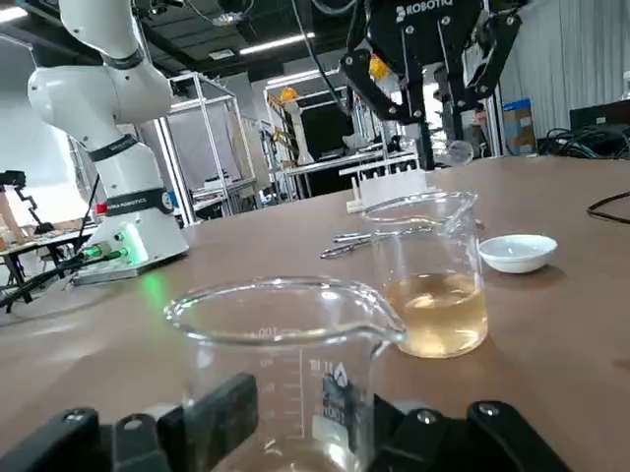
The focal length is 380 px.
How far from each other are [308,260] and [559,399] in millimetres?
397

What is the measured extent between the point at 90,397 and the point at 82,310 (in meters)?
0.308

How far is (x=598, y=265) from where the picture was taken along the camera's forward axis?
0.334 m

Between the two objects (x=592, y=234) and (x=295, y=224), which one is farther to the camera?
(x=295, y=224)

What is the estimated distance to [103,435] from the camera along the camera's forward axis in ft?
0.317

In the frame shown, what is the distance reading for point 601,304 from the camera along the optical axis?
271 mm

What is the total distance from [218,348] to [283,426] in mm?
31

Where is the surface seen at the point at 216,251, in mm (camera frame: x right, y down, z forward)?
(-206, 28, 785)

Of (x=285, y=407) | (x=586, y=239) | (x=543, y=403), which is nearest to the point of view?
(x=285, y=407)

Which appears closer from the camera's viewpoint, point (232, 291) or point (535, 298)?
point (232, 291)

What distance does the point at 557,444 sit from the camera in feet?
0.551

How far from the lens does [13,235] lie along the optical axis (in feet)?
8.661

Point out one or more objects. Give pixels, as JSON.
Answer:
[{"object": "empty graduated beaker", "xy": [285, 363]}, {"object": "amber beaker", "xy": [433, 279]}]

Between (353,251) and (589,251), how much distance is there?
0.284 meters

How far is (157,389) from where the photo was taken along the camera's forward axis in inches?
11.36

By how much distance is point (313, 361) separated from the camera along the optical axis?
119 mm

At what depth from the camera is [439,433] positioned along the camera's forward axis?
0.311ft

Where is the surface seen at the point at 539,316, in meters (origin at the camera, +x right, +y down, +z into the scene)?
(0.162, 0.057, 0.274)
